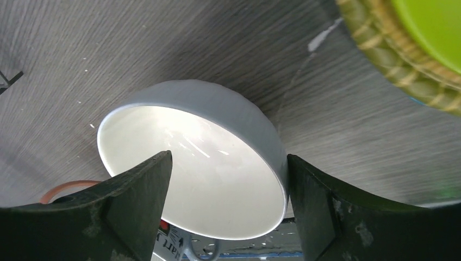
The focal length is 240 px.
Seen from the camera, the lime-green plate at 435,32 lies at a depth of 8.2 centimeters.
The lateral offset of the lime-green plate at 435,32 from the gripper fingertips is 7.5 centimeters to the right.
